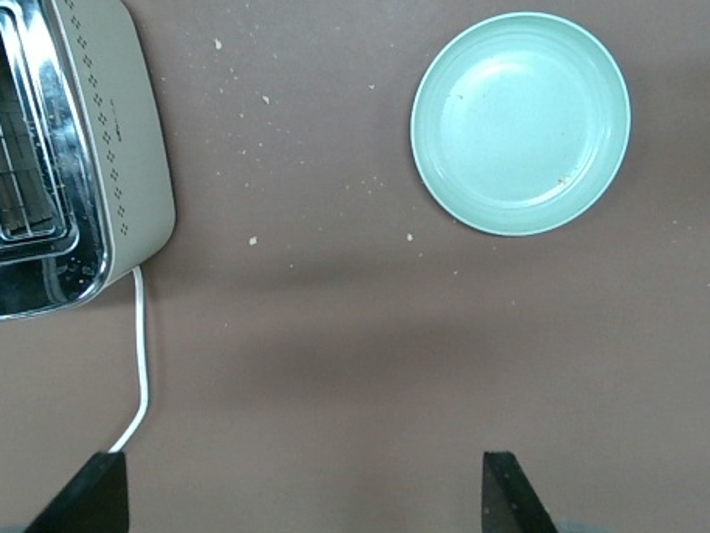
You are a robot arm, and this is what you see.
Where, left or right, would the toaster be in a top-bottom flipped copy of the picture?
left
Is the toaster closer to the image's right edge than to its left edge?
no
